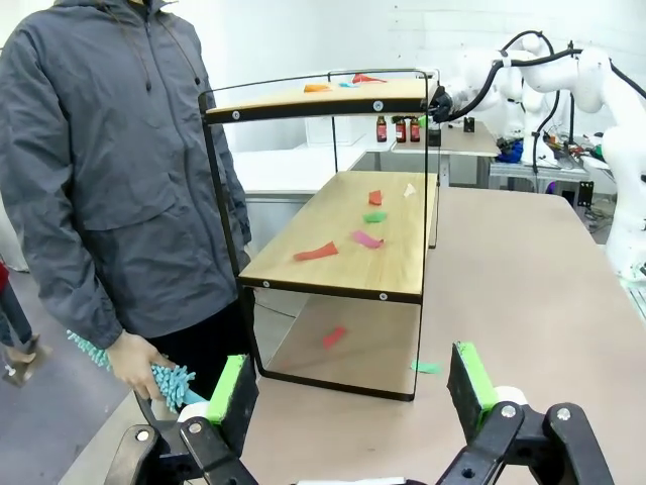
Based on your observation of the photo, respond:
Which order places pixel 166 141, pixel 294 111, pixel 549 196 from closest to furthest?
pixel 294 111, pixel 166 141, pixel 549 196

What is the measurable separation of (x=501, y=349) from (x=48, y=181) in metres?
0.69

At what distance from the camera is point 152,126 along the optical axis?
51.1cm

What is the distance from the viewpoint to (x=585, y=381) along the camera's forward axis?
0.38 metres

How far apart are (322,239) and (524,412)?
37.6 centimetres

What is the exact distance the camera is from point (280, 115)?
29.9 centimetres

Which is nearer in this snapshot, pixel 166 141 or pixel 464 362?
pixel 464 362

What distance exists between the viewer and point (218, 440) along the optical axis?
86 mm

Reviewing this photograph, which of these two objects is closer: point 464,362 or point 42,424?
point 464,362

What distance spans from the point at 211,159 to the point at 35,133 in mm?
297

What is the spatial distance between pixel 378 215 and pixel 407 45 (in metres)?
2.93

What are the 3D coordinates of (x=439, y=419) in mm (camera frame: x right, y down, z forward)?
(130, 199, 383)

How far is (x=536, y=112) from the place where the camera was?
160.1cm

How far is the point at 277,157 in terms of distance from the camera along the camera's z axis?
1.62 meters

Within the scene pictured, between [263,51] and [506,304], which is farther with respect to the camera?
[263,51]

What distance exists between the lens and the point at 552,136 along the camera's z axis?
224.4cm

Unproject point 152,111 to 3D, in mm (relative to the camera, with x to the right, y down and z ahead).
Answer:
(-277, -217, 508)

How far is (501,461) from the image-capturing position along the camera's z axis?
0.07m

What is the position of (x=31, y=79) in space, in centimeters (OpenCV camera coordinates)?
(-40.8, -23.3, 34.4)

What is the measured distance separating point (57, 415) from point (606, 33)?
4.75 meters

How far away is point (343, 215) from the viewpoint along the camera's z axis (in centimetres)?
51.8

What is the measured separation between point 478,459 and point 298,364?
437 millimetres

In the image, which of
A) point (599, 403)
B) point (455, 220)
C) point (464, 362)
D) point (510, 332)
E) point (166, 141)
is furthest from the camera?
point (455, 220)
